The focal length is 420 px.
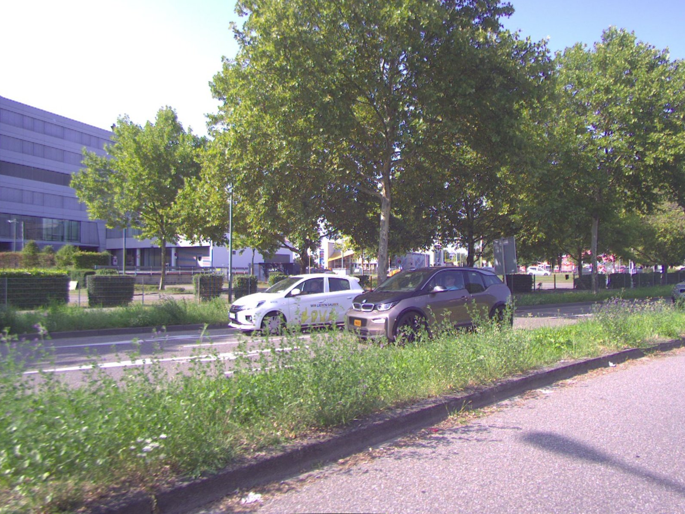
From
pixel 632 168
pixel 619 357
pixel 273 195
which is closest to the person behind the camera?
pixel 619 357

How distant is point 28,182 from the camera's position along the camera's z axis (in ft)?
212

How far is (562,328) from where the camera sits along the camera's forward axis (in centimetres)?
769

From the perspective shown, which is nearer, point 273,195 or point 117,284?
point 273,195

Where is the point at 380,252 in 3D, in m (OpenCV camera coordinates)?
(1.56, -0.20, 17.31)

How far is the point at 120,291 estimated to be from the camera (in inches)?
757

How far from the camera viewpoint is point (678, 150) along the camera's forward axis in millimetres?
19786

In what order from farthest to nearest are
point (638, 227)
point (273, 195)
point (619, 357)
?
point (638, 227) > point (273, 195) > point (619, 357)

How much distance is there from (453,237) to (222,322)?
25.0m

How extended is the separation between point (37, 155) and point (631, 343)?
3172 inches

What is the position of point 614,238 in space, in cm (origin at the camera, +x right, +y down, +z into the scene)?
(2531, -161, 3940)

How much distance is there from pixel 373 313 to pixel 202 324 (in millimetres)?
5484

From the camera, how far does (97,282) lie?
1870cm

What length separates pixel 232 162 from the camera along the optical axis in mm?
16305

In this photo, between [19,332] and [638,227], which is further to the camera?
[638,227]

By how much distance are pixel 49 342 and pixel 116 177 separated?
78.3ft

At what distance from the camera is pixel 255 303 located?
1029 cm

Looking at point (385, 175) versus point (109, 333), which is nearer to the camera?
point (109, 333)

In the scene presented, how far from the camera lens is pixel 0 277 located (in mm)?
17061

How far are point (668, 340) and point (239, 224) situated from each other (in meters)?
25.8

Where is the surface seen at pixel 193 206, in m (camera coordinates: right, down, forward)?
(-8.91, -2.87, 25.07)

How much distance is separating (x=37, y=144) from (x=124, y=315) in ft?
234

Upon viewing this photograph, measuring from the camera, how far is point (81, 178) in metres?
29.2
